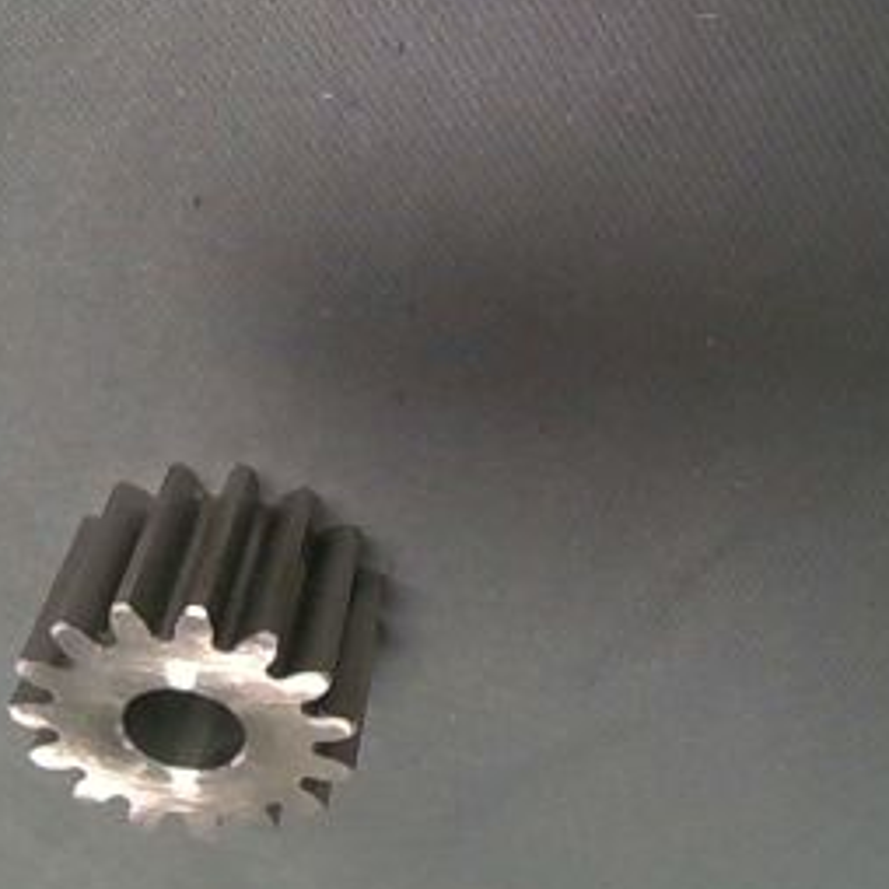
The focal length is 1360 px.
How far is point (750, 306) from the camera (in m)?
0.152
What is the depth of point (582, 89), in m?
0.140
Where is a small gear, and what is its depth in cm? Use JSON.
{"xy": [197, 652], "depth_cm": 15.3}
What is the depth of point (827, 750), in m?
0.190
